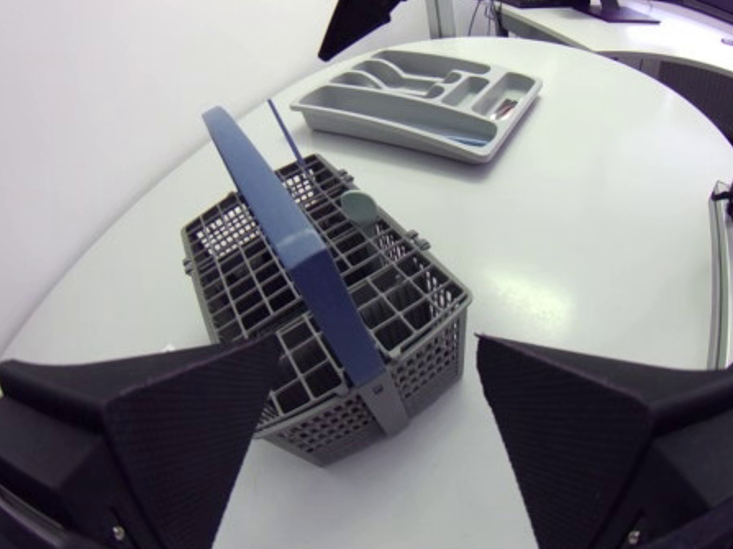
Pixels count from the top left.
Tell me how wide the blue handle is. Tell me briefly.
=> It measures about 0.015 m.
